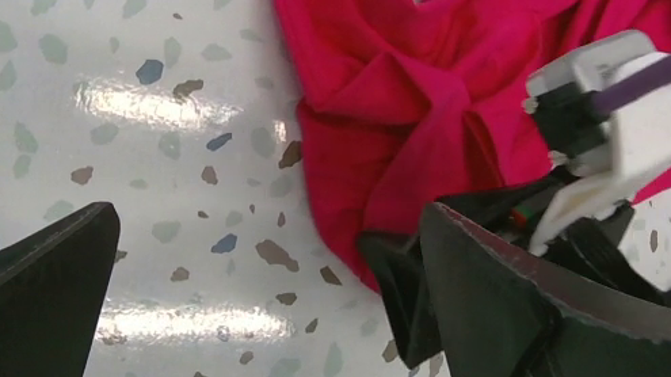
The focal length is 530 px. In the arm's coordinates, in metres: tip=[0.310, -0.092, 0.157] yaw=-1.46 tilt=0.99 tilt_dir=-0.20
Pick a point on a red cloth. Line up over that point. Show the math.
Red cloth: pixel (412, 118)
Spot straight below the gripper: (157, 192)
Error right in the picture ≈ 0.133 m
Error up in the picture ≈ 0.042 m
Picture right, in the arm's axes = (cos(yaw), sin(yaw)) = (cos(-1.46), sin(-1.46)) = (0.111, -0.994)
Picture up, in the arm's axes = (-sin(yaw), cos(yaw)) = (0.994, 0.111)
Move = error right * picture right + error up * picture up = 0.133 * (0.111, -0.994) + 0.042 * (0.994, 0.111) = (0.057, -0.128) m
New position = tip + move = (0.310, -0.092) + (0.057, -0.128) = (0.367, -0.220) m
Length of the move = sqrt(0.057^2 + (-0.128)^2) = 0.140 m
Lined up already (within 0.02 m)? 0.140 >= 0.02, so no
